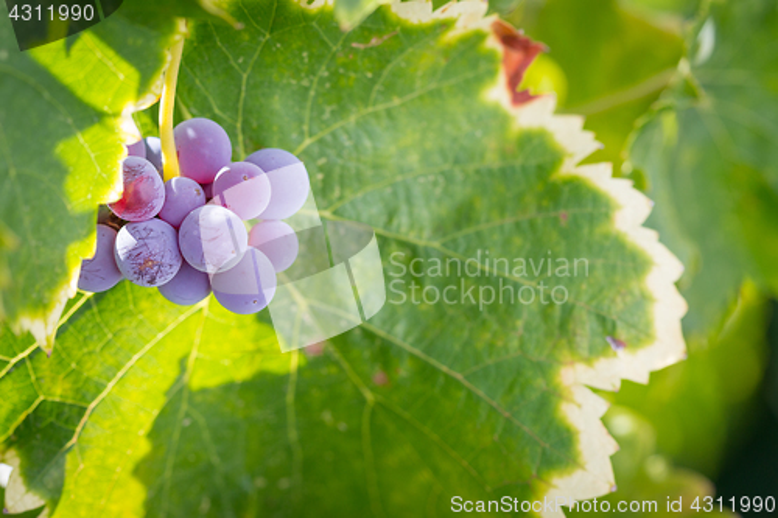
By my estimate, the surface at (16, 212) is 4.9 in from the camera.
Measured from the camera, the surface at (16, 419) is 6.6 in away.
From the viewpoint of this photo, the purple grape seen at (282, 182) is 6.0 in away.
Of the grape stem seen at (168, 106) and the surface at (508, 266), the one nearer the lens is the grape stem seen at (168, 106).
The distance between the lens and the grape cluster seen at (201, 221) is 5.5 in.
From the viewpoint of this photo, the surface at (517, 221) is 7.9 in away.
